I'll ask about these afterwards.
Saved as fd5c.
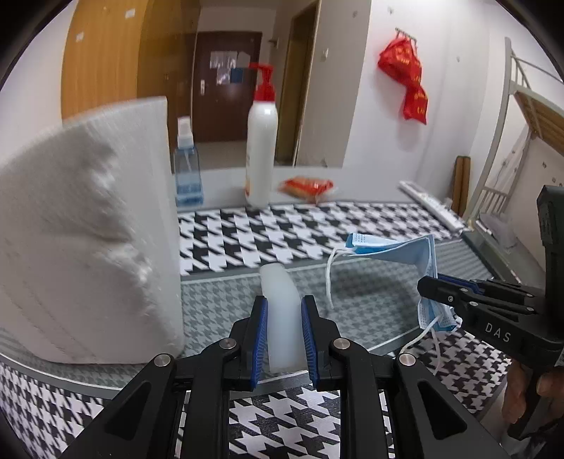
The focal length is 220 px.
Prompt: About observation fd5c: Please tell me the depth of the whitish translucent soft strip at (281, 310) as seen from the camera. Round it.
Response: Looks like 12 cm.

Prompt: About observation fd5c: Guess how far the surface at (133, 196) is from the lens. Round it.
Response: 8 cm from the camera.

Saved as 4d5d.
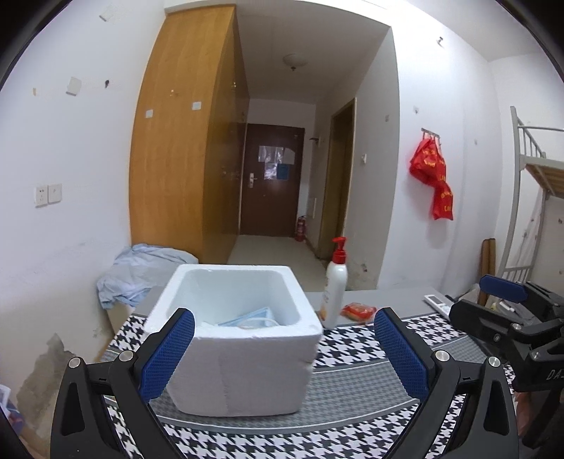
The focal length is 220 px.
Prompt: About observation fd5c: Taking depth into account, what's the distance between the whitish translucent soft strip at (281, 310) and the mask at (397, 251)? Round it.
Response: Around 12 cm, point to point.

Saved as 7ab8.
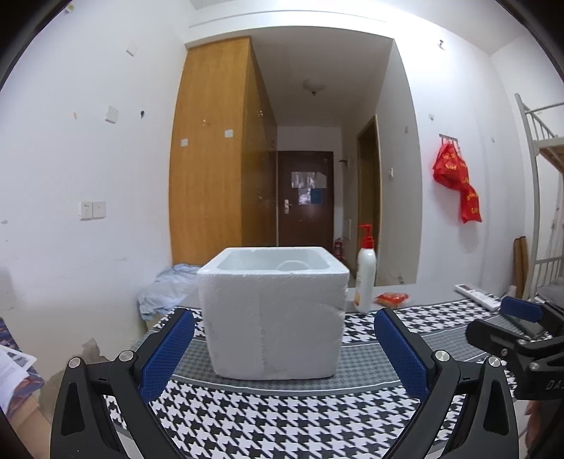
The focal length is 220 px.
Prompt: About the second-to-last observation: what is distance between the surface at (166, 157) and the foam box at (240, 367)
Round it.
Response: ~143 cm

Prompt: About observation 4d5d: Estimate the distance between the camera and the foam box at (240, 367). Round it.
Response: It's roughly 19 cm from the lens.

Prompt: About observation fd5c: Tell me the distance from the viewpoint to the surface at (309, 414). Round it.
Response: Depth: 12 cm.

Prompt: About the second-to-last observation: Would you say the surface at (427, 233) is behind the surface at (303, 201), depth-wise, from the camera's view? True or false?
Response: false

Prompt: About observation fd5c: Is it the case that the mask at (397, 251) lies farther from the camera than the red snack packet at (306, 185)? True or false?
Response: false

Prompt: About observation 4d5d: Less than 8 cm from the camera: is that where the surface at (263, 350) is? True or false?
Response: false

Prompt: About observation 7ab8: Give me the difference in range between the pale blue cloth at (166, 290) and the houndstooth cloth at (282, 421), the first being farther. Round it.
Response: 98 cm.

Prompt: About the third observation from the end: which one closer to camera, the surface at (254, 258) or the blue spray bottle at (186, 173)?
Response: The surface at (254, 258) sits closer.

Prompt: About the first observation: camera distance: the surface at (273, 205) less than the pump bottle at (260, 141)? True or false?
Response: false

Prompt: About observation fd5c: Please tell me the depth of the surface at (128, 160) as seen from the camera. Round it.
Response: About 7 cm from the camera.

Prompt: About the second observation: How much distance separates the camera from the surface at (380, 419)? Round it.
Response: The depth is 22 cm.

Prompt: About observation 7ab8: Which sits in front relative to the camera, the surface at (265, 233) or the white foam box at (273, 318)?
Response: Should be the white foam box at (273, 318).

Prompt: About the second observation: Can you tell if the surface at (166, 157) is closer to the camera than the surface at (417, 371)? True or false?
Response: false

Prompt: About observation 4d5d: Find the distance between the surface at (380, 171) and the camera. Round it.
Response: Depth: 148 cm.

